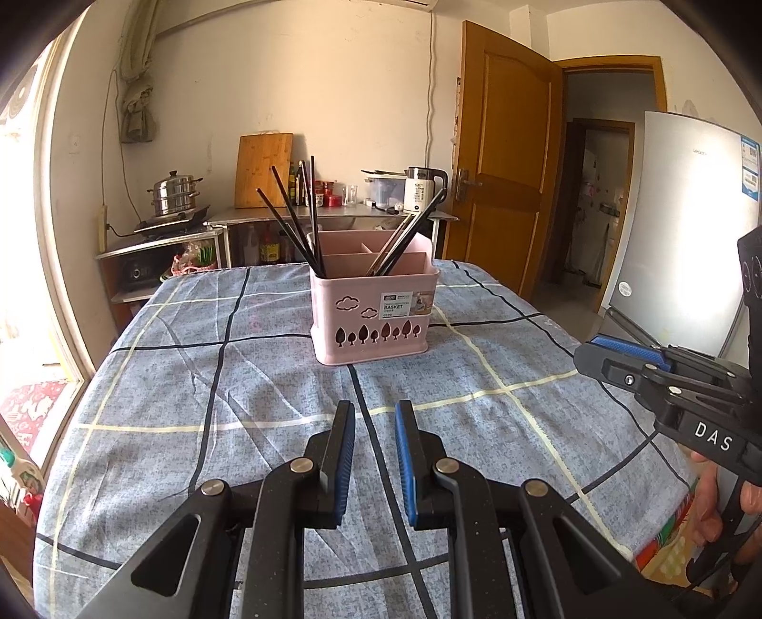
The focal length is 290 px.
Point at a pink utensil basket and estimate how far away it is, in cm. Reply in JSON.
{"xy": [363, 319], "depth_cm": 33.7}
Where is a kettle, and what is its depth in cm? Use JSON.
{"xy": [419, 183], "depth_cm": 124.0}
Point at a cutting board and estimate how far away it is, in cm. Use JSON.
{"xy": [260, 151], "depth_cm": 129.5}
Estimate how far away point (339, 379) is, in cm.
32.6
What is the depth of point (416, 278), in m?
0.326
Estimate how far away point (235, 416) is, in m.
0.261
